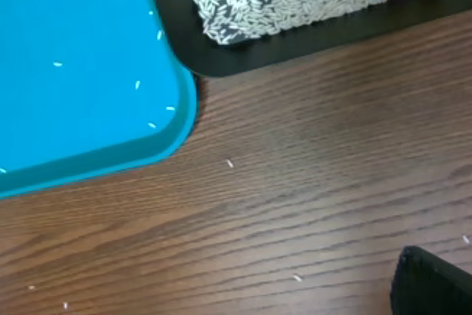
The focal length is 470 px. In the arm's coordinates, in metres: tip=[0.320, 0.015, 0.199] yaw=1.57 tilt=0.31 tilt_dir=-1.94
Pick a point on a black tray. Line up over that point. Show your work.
Black tray: at (257, 59)
Spot straight below the gripper: (263, 61)
Error right in the image: about -0.003 m
Error up in the image: about 0.000 m
Image right, in the arm's axes = (cos(yaw), sin(yaw)) = (cos(1.57), sin(1.57)) = (0.001, 1.000)
Image up, in the arm's axes = (-sin(yaw), cos(yaw)) = (-1.000, 0.001)
Move = error right * image right + error up * image up = -0.003 * (0.001, 1.000) + 0.000 * (-1.000, 0.001) = (0.000, -0.003) m
New position = tip + move = (0.320, 0.015) + (0.000, -0.003) = (0.320, 0.012) m
Distance to move = sqrt(0.000^2 + (-0.003)^2) = 0.003 m
Lined up before moving (within 0.02 m)? 0.003 < 0.02, so yes
